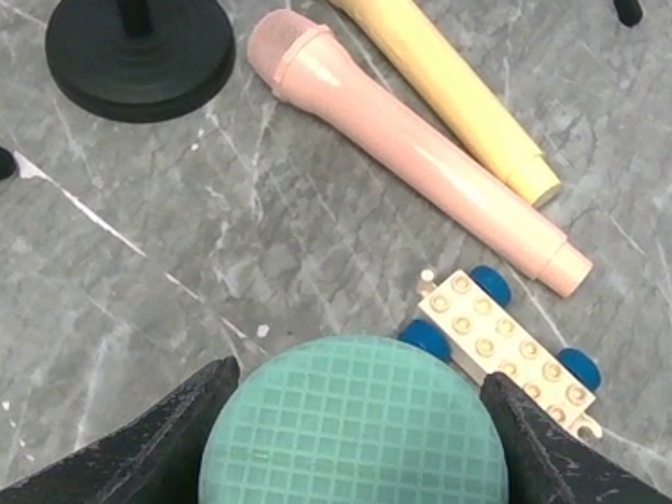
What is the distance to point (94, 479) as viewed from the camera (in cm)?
9.1

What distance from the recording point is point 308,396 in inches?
3.74

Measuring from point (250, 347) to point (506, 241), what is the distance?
0.486 feet

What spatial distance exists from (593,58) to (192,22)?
26.2cm

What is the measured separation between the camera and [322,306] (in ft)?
1.378

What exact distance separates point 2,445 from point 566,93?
0.385 metres

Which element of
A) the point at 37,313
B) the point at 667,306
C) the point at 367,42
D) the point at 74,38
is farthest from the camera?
the point at 367,42

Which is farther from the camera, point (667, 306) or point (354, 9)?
point (354, 9)

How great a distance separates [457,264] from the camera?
1.436 feet

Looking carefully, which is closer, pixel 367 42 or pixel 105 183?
pixel 105 183

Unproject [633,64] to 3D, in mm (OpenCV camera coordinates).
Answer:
(202, -127, 520)

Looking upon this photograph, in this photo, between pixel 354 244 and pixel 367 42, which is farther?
pixel 367 42

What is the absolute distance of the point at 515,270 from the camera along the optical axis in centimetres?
43.7

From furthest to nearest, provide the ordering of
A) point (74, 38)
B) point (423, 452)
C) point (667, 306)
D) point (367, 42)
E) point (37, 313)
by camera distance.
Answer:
point (367, 42) → point (74, 38) → point (667, 306) → point (37, 313) → point (423, 452)

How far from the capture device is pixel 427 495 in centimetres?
8.8

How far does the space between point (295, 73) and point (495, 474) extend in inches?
14.87

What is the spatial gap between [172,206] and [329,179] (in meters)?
0.090

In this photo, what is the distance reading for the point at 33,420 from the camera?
1.254ft

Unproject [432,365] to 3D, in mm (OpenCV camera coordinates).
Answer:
(12, 14, 98)

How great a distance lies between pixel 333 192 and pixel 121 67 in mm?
141

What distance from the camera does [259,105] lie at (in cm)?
48.0

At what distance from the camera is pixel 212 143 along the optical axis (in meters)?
0.465

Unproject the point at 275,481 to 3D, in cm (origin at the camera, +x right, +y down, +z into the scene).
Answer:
(-0.7, 2.7, 9.0)
